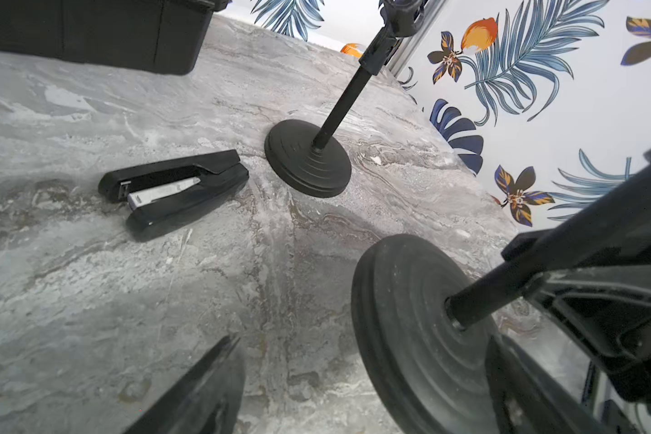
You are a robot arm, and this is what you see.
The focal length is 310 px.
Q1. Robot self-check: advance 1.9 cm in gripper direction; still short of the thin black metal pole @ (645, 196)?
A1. Yes

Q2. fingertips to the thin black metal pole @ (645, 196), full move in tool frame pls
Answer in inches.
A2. Shift 4.2 in to the right, 1.2 in up and 1.5 in forward.

